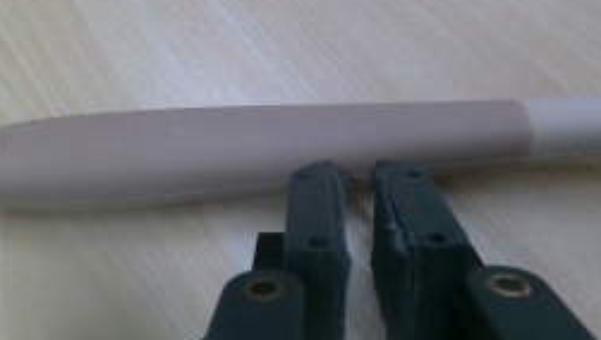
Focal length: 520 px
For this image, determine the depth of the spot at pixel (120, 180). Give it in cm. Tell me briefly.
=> Close to 11.8 cm.
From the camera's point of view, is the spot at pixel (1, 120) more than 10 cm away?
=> yes
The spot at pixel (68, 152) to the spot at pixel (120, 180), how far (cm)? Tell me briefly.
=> Just about 1.4 cm.
